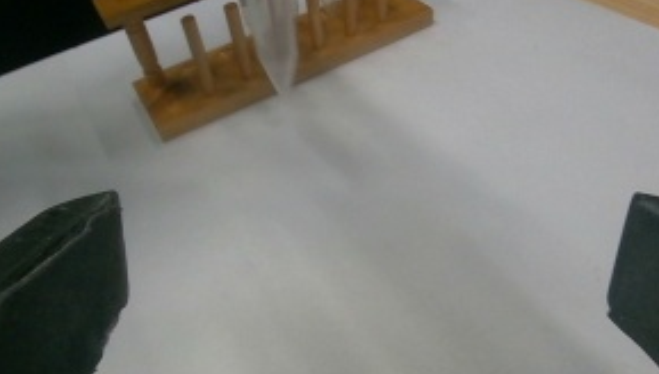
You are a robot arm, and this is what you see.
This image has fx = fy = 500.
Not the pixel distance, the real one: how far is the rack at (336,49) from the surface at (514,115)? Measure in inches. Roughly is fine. 6 inches
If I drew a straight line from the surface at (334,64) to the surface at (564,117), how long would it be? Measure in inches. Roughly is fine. 7 inches
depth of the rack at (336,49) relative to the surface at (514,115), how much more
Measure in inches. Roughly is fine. 2 inches
